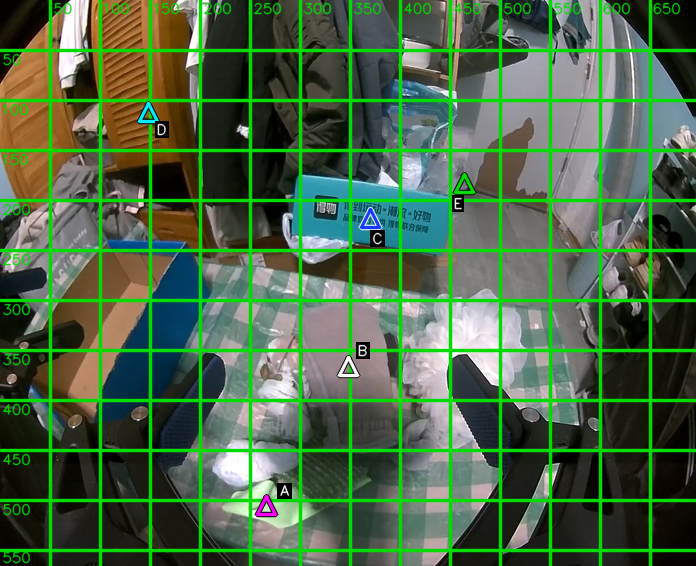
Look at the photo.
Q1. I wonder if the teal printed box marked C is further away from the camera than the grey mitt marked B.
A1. Yes.

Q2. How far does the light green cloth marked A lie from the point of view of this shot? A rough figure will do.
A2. 19cm.

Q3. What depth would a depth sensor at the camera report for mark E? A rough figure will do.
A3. 56cm.

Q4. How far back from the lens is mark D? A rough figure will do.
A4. 55cm.

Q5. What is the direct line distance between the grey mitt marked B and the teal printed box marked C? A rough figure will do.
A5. 35cm.

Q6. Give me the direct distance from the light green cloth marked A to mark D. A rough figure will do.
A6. 98cm.

